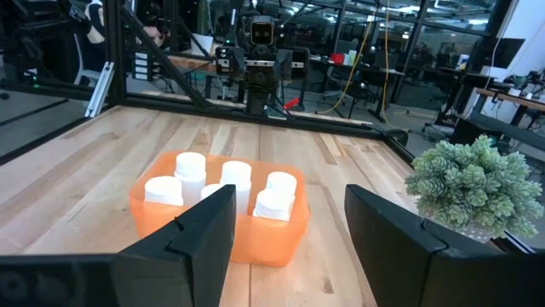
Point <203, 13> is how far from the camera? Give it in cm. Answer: 212.6 centimetres
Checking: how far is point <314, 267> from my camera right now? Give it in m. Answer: 0.319 metres
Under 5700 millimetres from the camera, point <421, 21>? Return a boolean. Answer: true
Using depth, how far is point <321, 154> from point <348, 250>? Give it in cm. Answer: 30.3 centimetres
